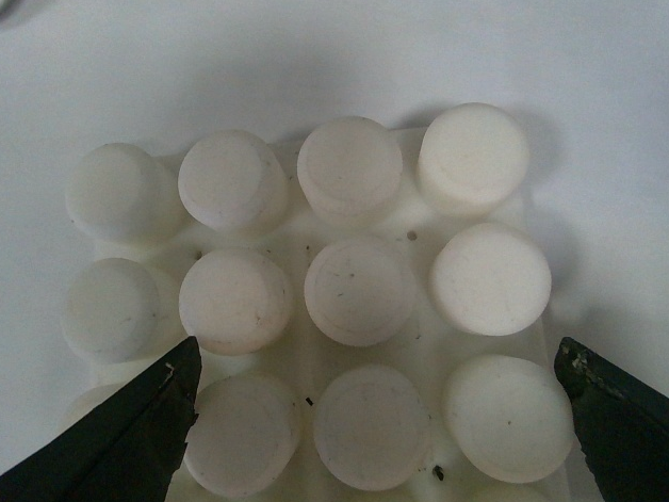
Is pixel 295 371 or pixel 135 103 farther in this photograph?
pixel 135 103

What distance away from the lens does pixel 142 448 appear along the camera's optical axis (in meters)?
0.075

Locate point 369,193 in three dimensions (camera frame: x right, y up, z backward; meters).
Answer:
(0.008, 0.014, -0.100)

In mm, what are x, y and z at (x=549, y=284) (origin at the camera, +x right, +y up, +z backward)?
(48, -7, -94)

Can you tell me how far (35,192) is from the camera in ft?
0.429

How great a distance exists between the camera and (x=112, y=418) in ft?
0.237

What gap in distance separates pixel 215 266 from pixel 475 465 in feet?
0.240

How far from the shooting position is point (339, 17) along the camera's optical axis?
132 mm

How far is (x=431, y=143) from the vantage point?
0.101 m

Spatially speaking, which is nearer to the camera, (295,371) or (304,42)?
(295,371)

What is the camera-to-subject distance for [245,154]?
0.105 metres

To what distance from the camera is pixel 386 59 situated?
5.03 inches

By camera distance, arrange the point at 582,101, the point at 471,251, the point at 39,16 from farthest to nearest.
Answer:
the point at 39,16, the point at 582,101, the point at 471,251

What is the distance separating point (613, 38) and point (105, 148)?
0.143m

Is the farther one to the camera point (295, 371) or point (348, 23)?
point (348, 23)

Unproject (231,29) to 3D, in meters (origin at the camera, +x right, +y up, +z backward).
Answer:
(-0.033, 0.070, -0.135)

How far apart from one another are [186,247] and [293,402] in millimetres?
51

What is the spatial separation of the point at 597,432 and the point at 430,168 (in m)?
0.066

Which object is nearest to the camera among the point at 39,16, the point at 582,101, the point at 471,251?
the point at 471,251

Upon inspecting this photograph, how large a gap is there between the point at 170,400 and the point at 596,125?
128 millimetres

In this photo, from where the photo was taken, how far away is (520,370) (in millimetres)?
91

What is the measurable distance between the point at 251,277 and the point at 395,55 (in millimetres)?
80

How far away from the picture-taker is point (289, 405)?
0.097 metres
